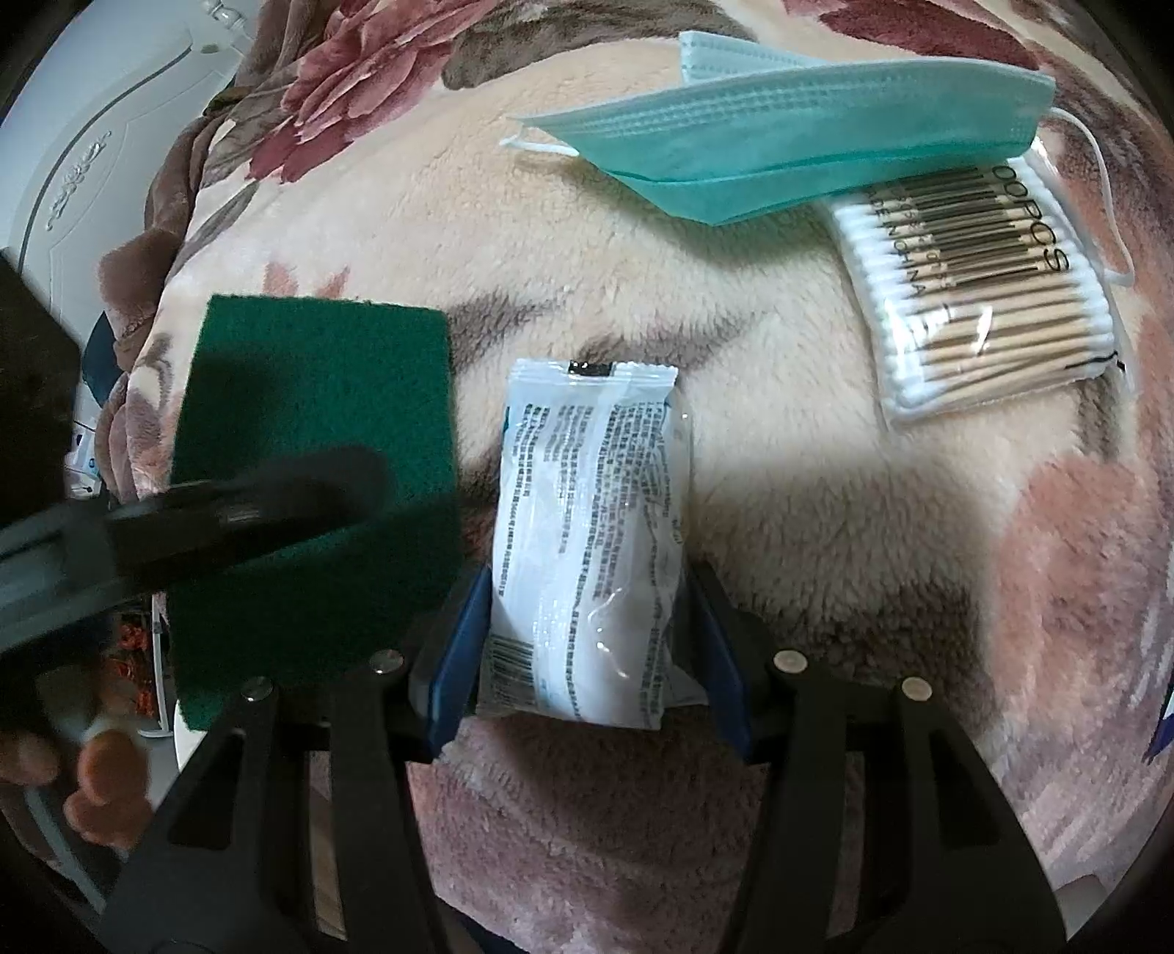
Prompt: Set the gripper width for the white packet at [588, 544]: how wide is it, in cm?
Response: 4.4 centimeters

